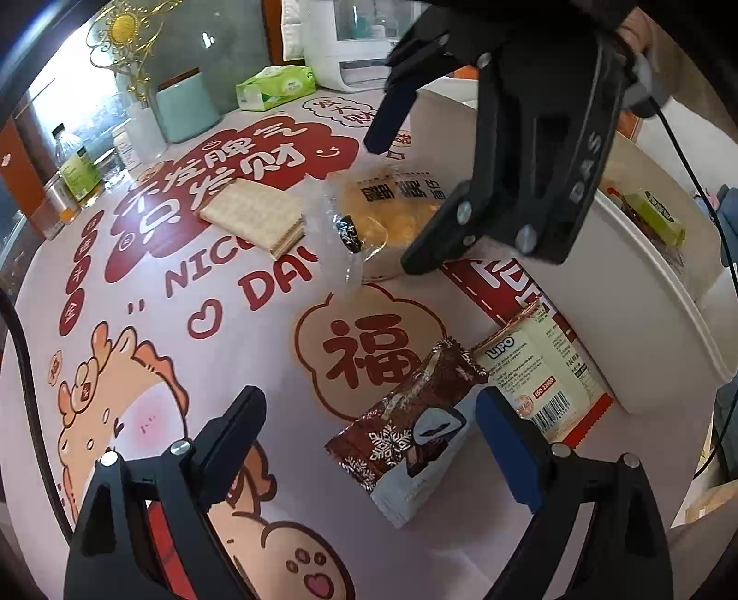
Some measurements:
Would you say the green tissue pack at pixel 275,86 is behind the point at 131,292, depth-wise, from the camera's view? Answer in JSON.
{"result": true}
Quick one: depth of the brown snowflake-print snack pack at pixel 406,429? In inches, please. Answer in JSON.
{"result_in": 4.3}
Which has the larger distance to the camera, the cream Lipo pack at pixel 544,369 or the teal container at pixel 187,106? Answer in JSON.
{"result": "teal container"}
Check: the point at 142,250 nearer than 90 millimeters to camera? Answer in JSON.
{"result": false}
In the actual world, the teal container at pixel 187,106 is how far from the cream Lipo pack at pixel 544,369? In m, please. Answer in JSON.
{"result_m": 0.572}
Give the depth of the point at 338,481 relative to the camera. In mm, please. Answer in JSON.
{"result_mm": 111}
